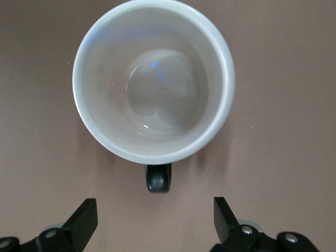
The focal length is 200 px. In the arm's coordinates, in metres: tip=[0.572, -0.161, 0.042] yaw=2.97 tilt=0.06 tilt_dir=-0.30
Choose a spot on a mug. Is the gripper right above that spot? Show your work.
Mug: pixel (153, 78)
Where the gripper would land: (161, 178)
Error right in the image ≈ -0.006 m
Error up in the image ≈ 0.103 m
Image right, in the arm's axes = (cos(yaw), sin(yaw)) = (cos(2.97), sin(2.97)) = (-0.985, 0.171)
Image up, in the arm's axes = (-sin(yaw), cos(yaw)) = (-0.171, -0.985)
Move = error right × image right + error up × image up = -0.006 × (-0.985, 0.171) + 0.103 × (-0.171, -0.985) = (-0.012, -0.102) m
Goal = tip + move = (0.572, -0.161) + (-0.012, -0.102) = (0.560, -0.263) m
Distance to move = √((-0.012)² + (-0.102)²) = 0.103 m
Lined up (within 0.02 m)? 0.103 ≥ 0.02, so no
